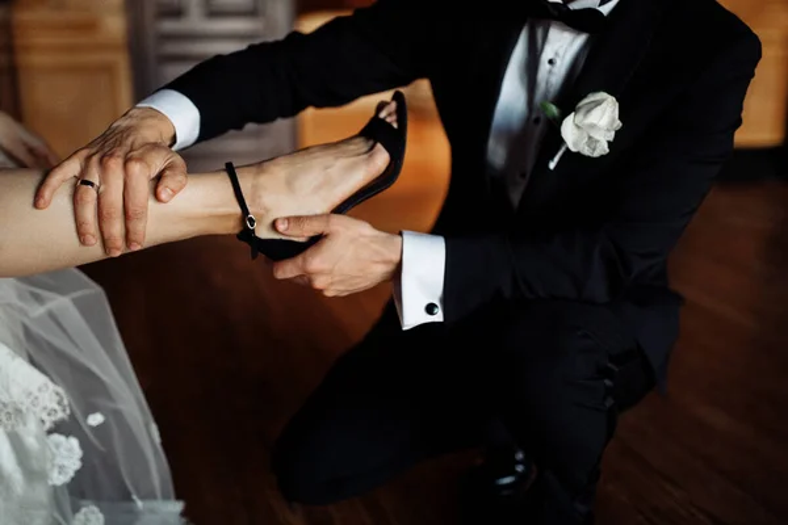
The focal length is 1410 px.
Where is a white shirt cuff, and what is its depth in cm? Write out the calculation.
Pixel: (420, 280)
Endpoints: (416, 326), (424, 234)
Span in pixels = sqrt((424 - 416)**2 + (326 - 234)**2) = 92 px
Real span ~ 10.3 cm
Distance from the camera = focal length * real span / span in pixels = 1410 * 10.3 / 92 = 157.9 cm
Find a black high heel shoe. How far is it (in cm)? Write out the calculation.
Pixel: (355, 200)
Endpoints: (250, 246), (406, 131)
Span in pixels = sqrt((406 - 250)**2 + (246 - 131)**2) = 194 px
Real span ~ 22.4 cm
Distance from the camera = focal length * real span / span in pixels = 1410 * 22.4 / 194 = 162.8 cm
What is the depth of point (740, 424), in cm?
215.7
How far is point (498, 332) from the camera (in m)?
1.639
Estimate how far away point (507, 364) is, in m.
1.614
